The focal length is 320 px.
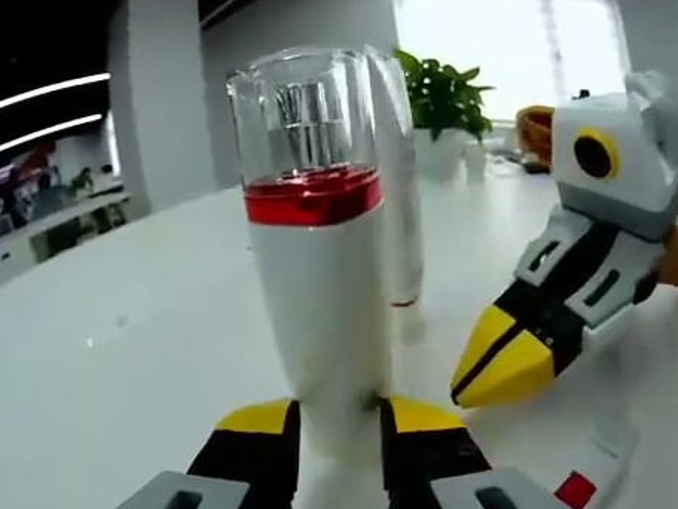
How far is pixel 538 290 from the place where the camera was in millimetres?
138

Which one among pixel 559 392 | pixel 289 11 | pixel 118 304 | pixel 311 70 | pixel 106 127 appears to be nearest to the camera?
pixel 311 70

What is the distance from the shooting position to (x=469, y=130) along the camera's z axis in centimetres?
78.0

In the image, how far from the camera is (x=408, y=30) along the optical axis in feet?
6.28

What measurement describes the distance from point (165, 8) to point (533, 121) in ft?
9.60

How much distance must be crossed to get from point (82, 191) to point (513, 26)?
4.80 meters

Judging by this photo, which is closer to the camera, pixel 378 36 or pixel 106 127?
pixel 378 36

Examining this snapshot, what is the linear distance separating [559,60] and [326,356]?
240.3 cm

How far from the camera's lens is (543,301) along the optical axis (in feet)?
0.43

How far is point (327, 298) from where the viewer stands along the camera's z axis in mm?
91

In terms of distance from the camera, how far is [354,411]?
110mm

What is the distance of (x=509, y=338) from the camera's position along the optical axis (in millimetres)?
133

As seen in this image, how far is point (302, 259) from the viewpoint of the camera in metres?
0.09

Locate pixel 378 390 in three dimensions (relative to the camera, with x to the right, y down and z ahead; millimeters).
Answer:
(15, 52, 112)

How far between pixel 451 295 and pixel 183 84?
9.315 feet

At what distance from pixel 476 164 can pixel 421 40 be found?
69.51 inches

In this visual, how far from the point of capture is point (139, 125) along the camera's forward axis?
1.98 metres

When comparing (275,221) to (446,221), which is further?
(446,221)

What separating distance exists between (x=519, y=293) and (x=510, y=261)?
7.40 inches

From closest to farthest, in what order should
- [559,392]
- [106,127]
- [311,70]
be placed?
[311,70] → [559,392] → [106,127]

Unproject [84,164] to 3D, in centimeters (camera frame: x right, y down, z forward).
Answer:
(-387.5, -137.8, 348.7)

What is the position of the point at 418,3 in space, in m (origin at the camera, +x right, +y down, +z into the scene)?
(0.614, -1.891, 1.769)

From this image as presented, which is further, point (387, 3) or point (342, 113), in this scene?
point (387, 3)
